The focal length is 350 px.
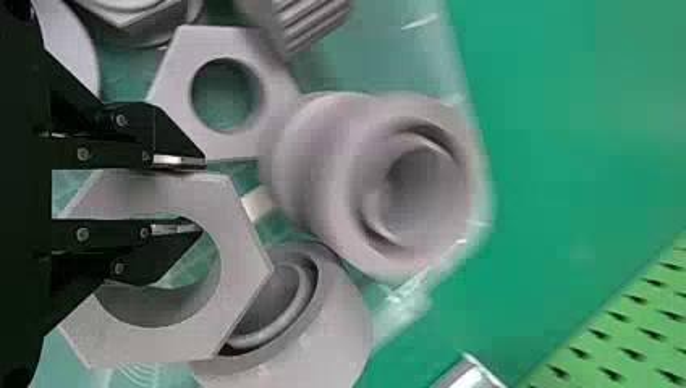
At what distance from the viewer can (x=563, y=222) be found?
0.52 metres

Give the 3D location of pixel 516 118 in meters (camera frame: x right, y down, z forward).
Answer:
(0.210, -0.096, 0.423)

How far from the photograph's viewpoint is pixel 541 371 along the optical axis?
549 mm

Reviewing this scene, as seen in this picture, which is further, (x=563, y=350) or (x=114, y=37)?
(x=563, y=350)

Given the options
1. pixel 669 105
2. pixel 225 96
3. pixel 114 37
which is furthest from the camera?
pixel 669 105

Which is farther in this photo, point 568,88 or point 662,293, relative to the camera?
point 662,293

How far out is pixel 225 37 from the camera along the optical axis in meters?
0.24

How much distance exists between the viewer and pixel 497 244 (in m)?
0.47

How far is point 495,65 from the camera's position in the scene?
388 mm

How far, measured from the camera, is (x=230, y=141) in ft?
0.85

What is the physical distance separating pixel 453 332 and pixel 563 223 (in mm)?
233

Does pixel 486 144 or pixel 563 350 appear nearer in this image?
pixel 486 144

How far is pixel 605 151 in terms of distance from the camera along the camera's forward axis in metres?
0.51

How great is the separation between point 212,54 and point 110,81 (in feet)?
0.26

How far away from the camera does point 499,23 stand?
374 mm

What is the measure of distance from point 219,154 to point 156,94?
56 millimetres

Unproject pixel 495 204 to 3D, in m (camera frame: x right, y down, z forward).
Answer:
(0.196, 0.009, 0.451)

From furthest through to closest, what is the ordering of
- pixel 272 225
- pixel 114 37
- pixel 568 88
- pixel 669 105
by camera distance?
1. pixel 669 105
2. pixel 568 88
3. pixel 272 225
4. pixel 114 37

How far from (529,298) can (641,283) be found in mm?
224

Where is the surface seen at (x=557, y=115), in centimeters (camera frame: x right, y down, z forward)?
(27.6, -10.6, 44.9)

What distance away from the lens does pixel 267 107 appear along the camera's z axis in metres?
0.26

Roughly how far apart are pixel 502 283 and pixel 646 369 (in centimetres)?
23.4

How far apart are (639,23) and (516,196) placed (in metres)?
0.28
